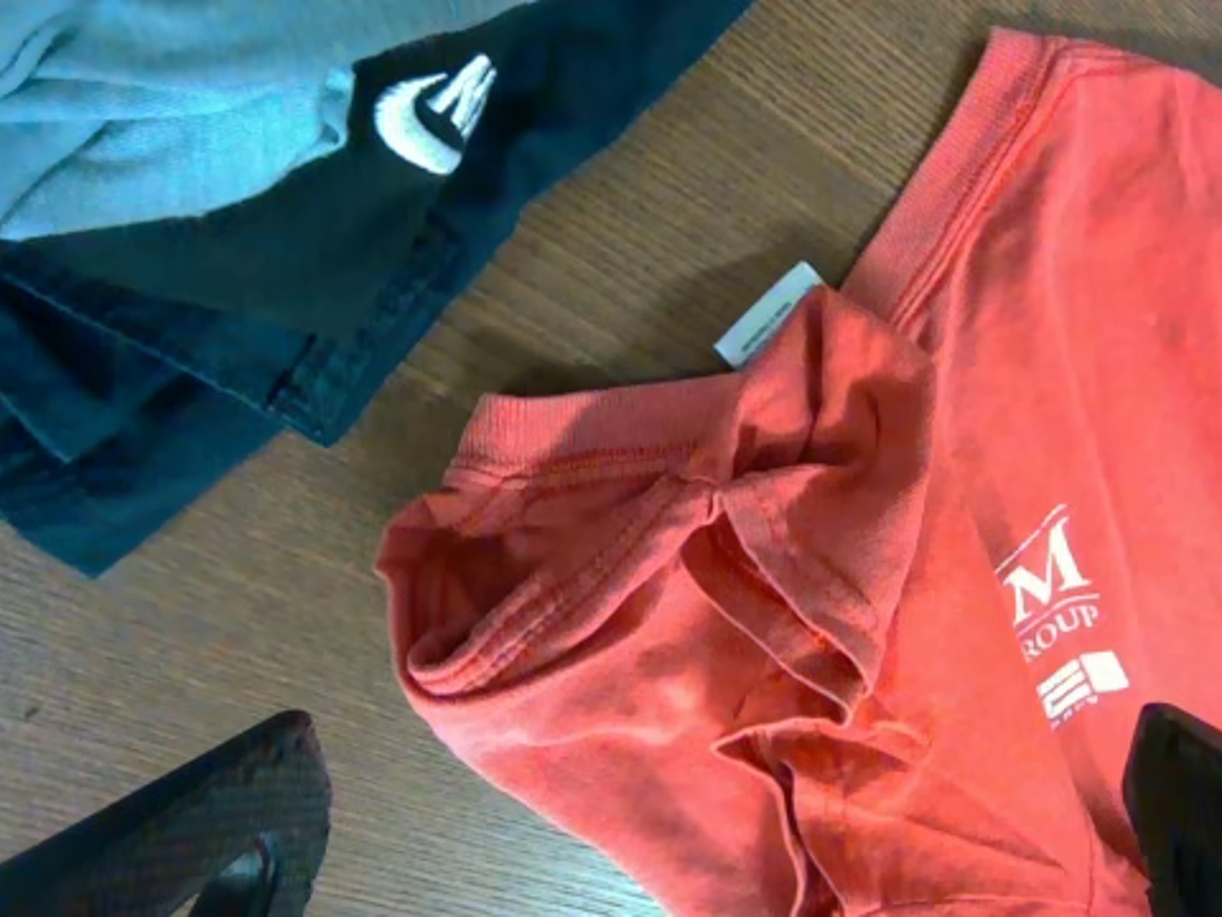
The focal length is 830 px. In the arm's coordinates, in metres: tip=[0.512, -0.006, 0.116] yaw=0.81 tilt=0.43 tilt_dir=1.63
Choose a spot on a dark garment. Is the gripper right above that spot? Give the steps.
Dark garment: at (105, 390)
Where the gripper would land: (597, 546)
Error right in the picture ≈ -0.092 m
Error up in the picture ≈ 0.036 m
Picture right, in the arm's axes = (cos(yaw), sin(yaw)) = (cos(0.81), sin(0.81)) = (0.689, 0.724)
Picture up, in the arm's axes = (-sin(yaw), cos(yaw)) = (-0.724, 0.689)
Move = error right · picture right + error up · picture up = -0.092 · (0.689, 0.724) + 0.036 · (-0.724, 0.689) = (-0.089, -0.042) m
Goal = tip + move = (0.512, -0.006) + (-0.089, -0.042) = (0.423, -0.048) m
Length of the move = √((-0.089)² + (-0.042)²) = 0.098 m
Lined up (within 0.02 m)? 0.098 ≥ 0.02, so no
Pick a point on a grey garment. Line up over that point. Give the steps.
Grey garment: at (115, 113)
Where the gripper would land: (597, 546)
Error right in the picture ≈ -0.072 m
Error up in the picture ≈ 0.077 m
Picture right, in the arm's axes = (cos(yaw), sin(yaw)) = (cos(0.81), sin(0.81)) = (0.689, 0.724)
Picture up, in the arm's axes = (-sin(yaw), cos(yaw)) = (-0.724, 0.689)
Move = error right · picture right + error up · picture up = -0.072 · (0.689, 0.724) + 0.077 · (-0.724, 0.689) = (-0.105, 0.001) m
Goal = tip + move = (0.512, -0.006) + (-0.105, 0.001) = (0.407, -0.005) m
Length of the move = √((-0.105)² + 0.001²) = 0.105 m
Already lined up (within 0.02 m)? 0.105 ≥ 0.02, so no
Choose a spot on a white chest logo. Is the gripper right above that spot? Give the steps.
White chest logo: at (416, 143)
Where the gripper would land: (597, 546)
Error right in the picture ≈ -0.034 m
Error up in the picture ≈ 0.081 m
Picture right, in the arm's axes = (cos(yaw), sin(yaw)) = (cos(0.81), sin(0.81)) = (0.689, 0.724)
Picture up, in the arm's axes = (-sin(yaw), cos(yaw)) = (-0.724, 0.689)
Move = error right · picture right + error up · picture up = -0.034 · (0.689, 0.724) + 0.081 · (-0.724, 0.689) = (-0.082, 0.031) m
Goal = tip + move = (0.512, -0.006) + (-0.082, 0.031) = (0.430, 0.025) m
Length of the move = √((-0.082)² + 0.031²) = 0.088 m
Lined up (within 0.02 m)? 0.088 ≥ 0.02, so no
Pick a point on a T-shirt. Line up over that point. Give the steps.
T-shirt: at (1106, 469)
Where the gripper would land: (597, 546)
Error right in the picture ≈ 0.159 m
Error up in the picture ≈ 0.009 m
Picture right, in the arm's axes = (cos(yaw), sin(yaw)) = (cos(0.81), sin(0.81)) = (0.689, 0.724)
Picture up, in the arm's axes = (-sin(yaw), cos(yaw)) = (-0.724, 0.689)
Move = error right · picture right + error up · picture up = 0.159 · (0.689, 0.724) + 0.009 · (-0.724, 0.689) = (0.103, 0.121) m
Goal = tip + move = (0.512, -0.006) + (0.103, 0.121) = (0.615, 0.115) m
Length of the move = √(0.103² + 0.121²) = 0.159 m
Already lined up (within 0.02 m)? 0.159 ≥ 0.02, so no
